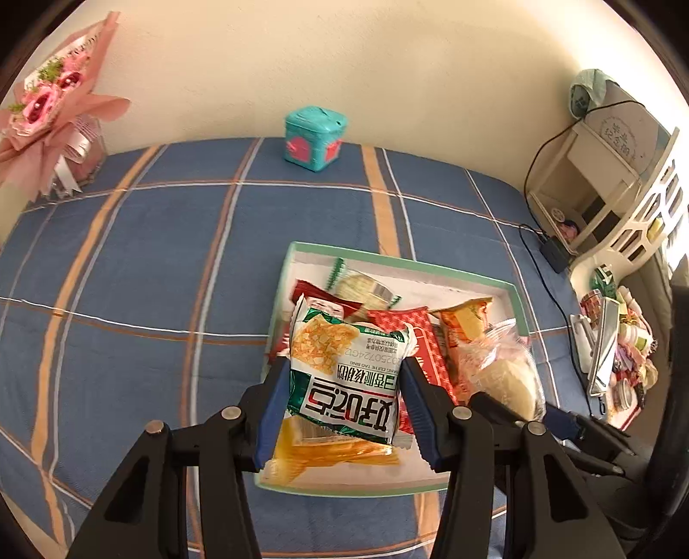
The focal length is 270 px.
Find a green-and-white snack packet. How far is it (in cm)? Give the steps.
Location: (345, 367)
Opposite edges: (290, 357), (397, 382)
Size in the image = √((397 - 290)² + (382 - 357)²) = 110 px
Real size ≈ 5.0 cm
Depth = focal length · real size / size in the image = 270 · 5.0 / 110 = 12.3 cm
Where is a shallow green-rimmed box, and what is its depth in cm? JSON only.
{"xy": [431, 286], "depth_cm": 30.7}
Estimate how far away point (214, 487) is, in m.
0.045
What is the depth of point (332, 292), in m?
0.261
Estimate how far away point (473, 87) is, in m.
0.363
